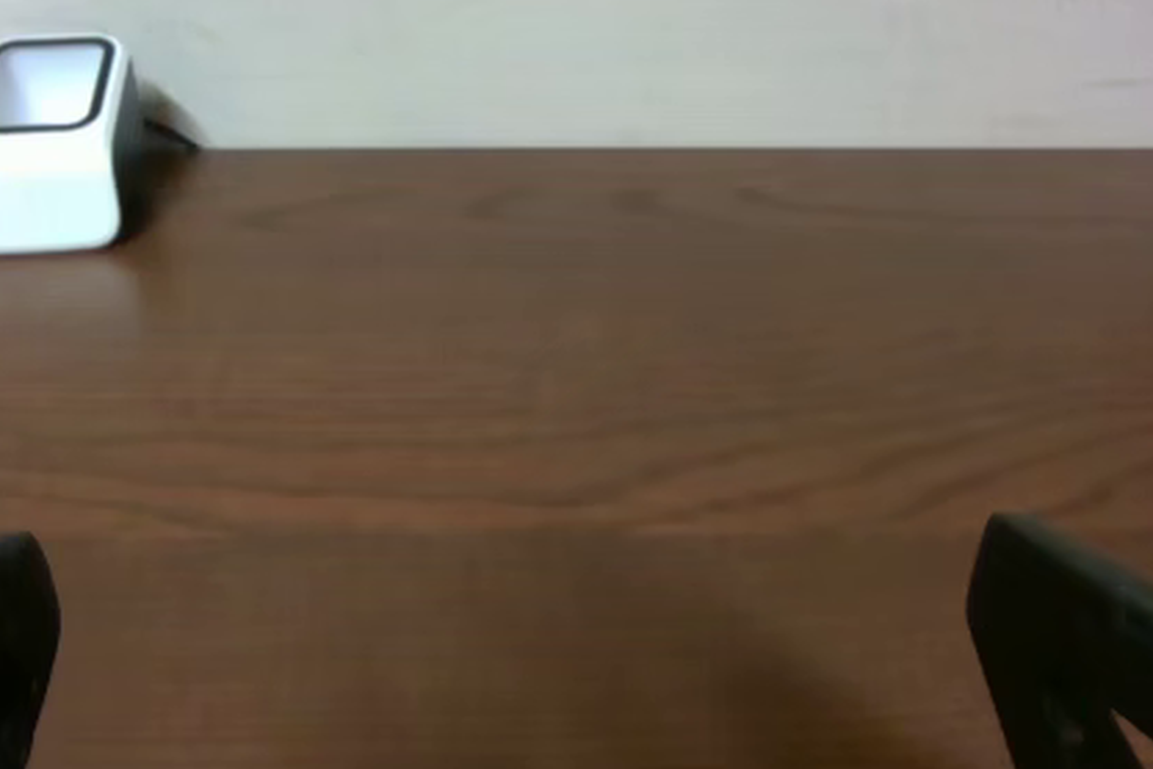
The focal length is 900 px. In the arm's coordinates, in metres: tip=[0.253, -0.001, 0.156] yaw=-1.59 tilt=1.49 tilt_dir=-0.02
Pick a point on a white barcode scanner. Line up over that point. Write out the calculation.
White barcode scanner: pixel (42, 147)
Going straight down, the gripper lands: below the image
Gap right in the image: about -0.238 m
Gap up in the image: about 0.367 m
Image right, in the arm's axes = (cos(yaw), sin(yaw)) = (cos(-1.59), sin(-1.59)) = (-0.019, -1.000)
Image up, in the arm's axes = (-sin(yaw), cos(yaw)) = (1.000, -0.019)
Move = gap right * image right + gap up * image up = -0.238 * (-0.019, -1.000) + 0.367 * (1.000, -0.019) = (0.372, 0.231) m
Goal = tip + move = (0.253, -0.001) + (0.372, 0.231) = (0.625, 0.230) m
Distance to move = sqrt(0.372^2 + 0.231^2) = 0.438 m
Lined up before moving (within 0.02 m)? 0.438 >= 0.02, so no
